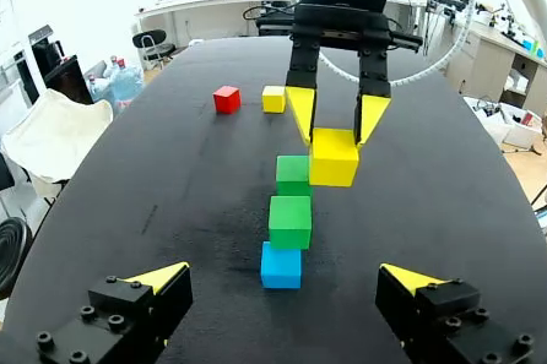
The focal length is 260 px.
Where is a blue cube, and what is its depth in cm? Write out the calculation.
Location: (280, 267)
Endpoints: (261, 265), (301, 265)
Apparent size = 301 − 261 = 40 px
Real size ≈ 3.0 cm
Distance from the camera = focal length × real size / apparent size = 260 × 3.0 / 40 = 19.5 cm
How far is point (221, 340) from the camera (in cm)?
17.2
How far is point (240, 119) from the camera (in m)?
0.379
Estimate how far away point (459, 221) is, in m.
0.239
